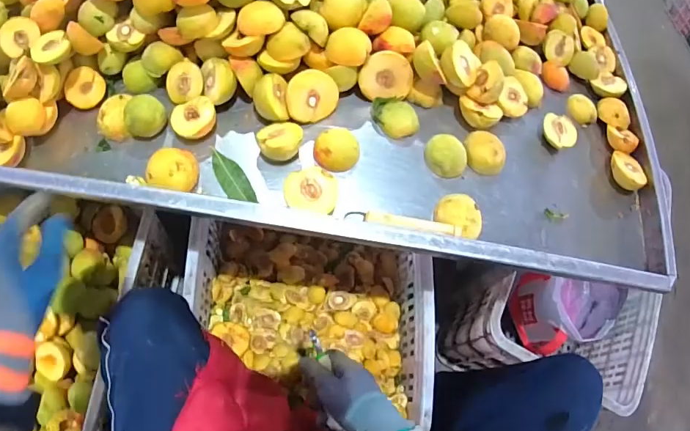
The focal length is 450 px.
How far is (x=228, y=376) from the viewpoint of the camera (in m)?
0.53

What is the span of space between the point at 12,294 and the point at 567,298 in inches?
39.03

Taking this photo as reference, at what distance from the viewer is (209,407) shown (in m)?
0.47

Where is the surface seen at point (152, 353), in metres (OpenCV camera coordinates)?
(-0.218, 0.162, 0.472)

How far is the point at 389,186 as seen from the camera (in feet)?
1.88

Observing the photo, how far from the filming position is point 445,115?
62.4 centimetres

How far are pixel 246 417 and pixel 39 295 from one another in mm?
285

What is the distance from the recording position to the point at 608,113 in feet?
2.15

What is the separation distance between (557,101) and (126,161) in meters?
0.69

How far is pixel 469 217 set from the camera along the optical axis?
0.53m

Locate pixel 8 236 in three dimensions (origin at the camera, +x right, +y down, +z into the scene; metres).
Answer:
(-0.298, 0.018, 0.323)

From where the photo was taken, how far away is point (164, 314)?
19.71 inches

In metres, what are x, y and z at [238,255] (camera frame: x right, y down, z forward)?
(-0.191, 0.072, 0.797)

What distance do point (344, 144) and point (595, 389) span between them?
0.42m

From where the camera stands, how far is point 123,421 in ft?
1.45

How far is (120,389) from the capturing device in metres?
0.46
